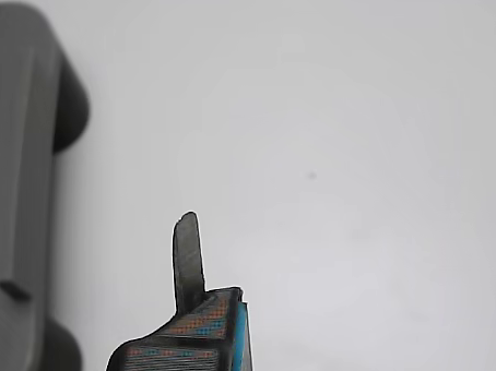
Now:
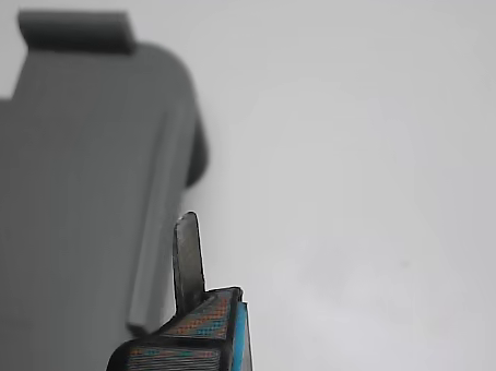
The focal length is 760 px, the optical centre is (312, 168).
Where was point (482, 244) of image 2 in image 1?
[391, 141]
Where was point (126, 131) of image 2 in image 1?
out of view
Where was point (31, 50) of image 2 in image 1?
out of view
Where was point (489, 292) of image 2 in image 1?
[408, 191]
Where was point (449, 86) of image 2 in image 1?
out of view
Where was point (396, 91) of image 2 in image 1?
[273, 3]
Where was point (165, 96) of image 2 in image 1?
[25, 48]
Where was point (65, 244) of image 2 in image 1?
out of view
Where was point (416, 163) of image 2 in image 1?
[305, 70]
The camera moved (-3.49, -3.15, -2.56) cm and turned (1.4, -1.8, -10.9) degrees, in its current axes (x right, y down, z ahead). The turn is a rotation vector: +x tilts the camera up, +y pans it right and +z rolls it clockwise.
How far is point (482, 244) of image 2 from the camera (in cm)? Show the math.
Match in image 1: (391, 141)
Lens distortion: too large to triangulate
Depth ~ 34.2 cm
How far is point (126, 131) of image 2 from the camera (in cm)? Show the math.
Match in image 1: out of view, so can't triangulate
Depth ~ 30.4 cm
